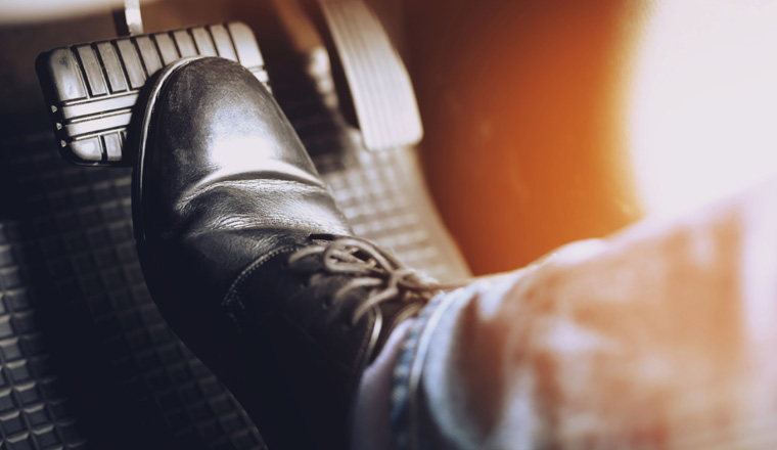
At its longest, the ribbed rubber pedal pad at x=120, y=78 measures roughly five inches.
The distance from the camera to the ribbed rubber pedal pad at x=120, y=78 is twenty-one inches.
